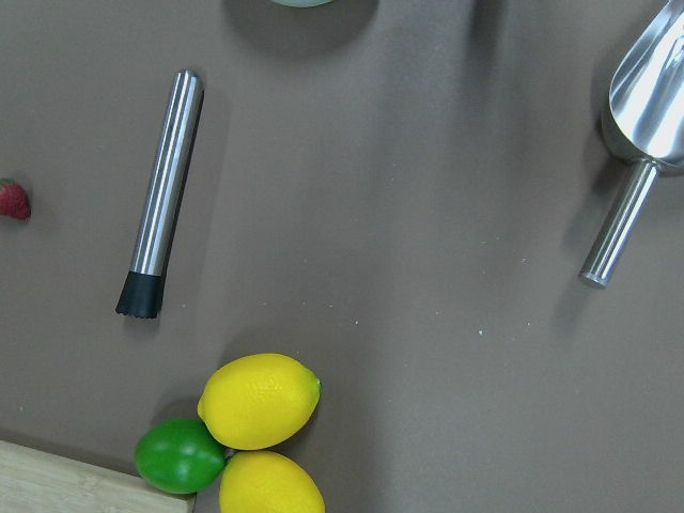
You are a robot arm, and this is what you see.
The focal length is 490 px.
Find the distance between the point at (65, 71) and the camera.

It's roughly 437 millimeters from the lens.

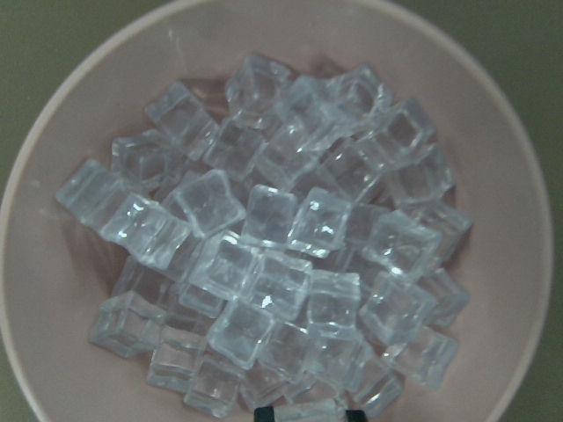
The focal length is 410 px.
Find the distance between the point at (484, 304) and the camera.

It's roughly 179 millimeters from the lens.

